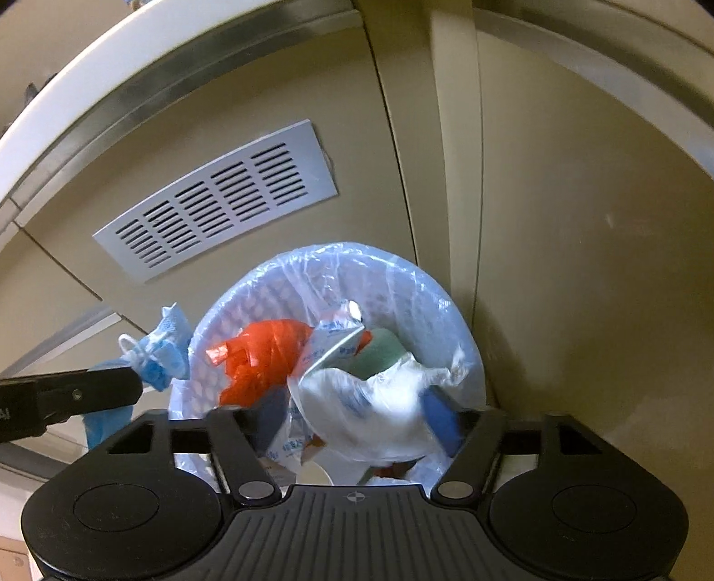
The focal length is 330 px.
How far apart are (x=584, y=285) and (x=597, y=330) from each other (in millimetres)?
24

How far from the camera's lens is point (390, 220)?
34.6 centimetres

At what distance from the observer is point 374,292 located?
299 millimetres

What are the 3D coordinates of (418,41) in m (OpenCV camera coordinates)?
(0.047, -0.188, 0.201)

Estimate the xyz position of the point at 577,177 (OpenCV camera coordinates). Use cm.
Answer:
(9.8, -5.2, 12.1)

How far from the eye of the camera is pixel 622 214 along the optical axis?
3.97 inches

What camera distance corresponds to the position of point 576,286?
15.4cm

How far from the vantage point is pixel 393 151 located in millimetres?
280

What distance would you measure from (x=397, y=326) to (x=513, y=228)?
14.1 centimetres

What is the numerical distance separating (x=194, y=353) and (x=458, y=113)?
0.298 m

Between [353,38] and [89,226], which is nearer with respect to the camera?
[353,38]

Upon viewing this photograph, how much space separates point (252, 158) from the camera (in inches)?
9.94

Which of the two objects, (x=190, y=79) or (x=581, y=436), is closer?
(x=581, y=436)

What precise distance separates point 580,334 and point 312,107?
0.786ft

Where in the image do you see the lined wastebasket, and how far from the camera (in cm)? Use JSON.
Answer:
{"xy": [420, 287], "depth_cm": 25.6}

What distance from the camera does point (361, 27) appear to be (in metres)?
0.187

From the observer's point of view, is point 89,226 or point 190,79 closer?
point 190,79

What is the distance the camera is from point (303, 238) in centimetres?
33.7
